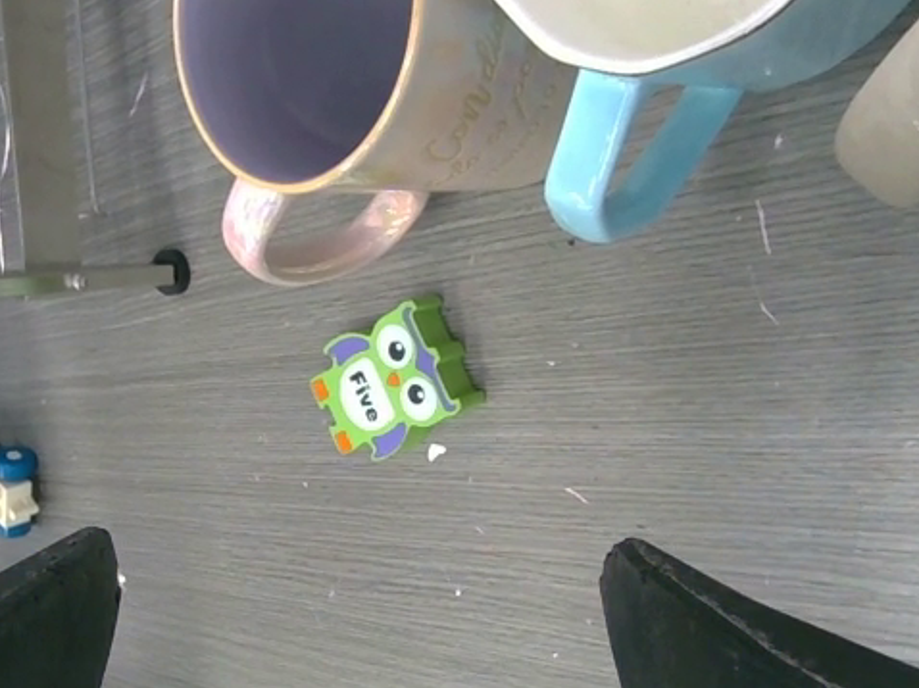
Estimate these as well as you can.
Operator: If a pointer landed on the green owl block near [393, 389] when it was meant for the blue mug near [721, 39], which direction would correct it, left or right?
Robot: right
Operator: In a left-right mirrored copy of this photo, which side shows the blue mug, left or right?
Robot: left
Operator: Trimming the image upward from its lower edge, which of the blue mug or the green owl block near [393, 389] is the first to be trimmed off?
Robot: the green owl block
Operator: In a nearest-first ordering of the green owl block near [393, 389] and the blue mug by distance from the camera, would placing the blue mug first be wrong or correct?
Robot: correct
